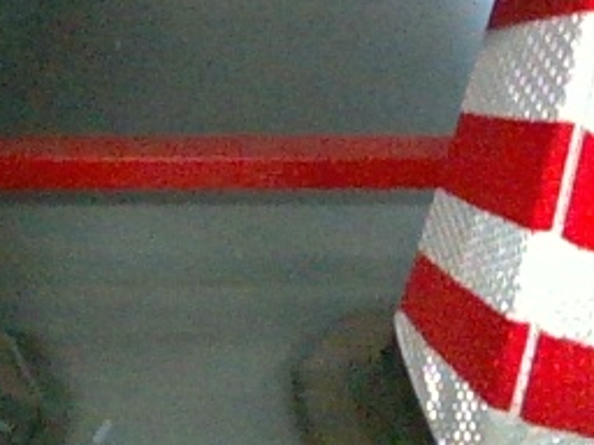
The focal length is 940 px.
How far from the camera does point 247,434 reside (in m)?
0.805

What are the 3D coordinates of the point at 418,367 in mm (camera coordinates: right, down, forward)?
(89, 105, 706)

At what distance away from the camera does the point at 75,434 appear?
804 millimetres

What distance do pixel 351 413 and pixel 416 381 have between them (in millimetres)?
94

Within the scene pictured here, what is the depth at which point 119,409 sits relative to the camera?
828 millimetres

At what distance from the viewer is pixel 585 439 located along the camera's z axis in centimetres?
60.1

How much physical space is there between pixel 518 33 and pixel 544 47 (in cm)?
3.3

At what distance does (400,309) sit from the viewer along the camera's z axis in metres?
0.745

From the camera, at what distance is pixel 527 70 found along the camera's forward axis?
533mm

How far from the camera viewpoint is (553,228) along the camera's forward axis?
1.729ft

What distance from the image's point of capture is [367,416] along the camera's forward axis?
0.776 meters

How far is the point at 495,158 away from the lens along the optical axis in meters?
0.578

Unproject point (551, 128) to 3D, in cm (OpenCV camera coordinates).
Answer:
(13.8, -5.2, 50.8)

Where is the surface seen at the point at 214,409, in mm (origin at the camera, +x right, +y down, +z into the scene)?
(-71, 159, 828)
